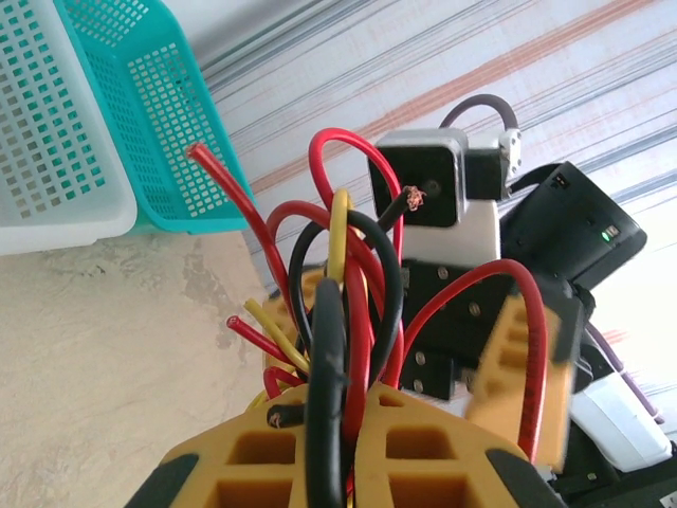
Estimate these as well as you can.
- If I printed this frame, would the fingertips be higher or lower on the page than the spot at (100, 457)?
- higher
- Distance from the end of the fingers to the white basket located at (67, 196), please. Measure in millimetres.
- approx. 354 millimetres
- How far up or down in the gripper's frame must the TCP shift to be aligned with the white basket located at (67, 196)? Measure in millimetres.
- down 39 millimetres
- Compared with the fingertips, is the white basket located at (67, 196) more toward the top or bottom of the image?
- top
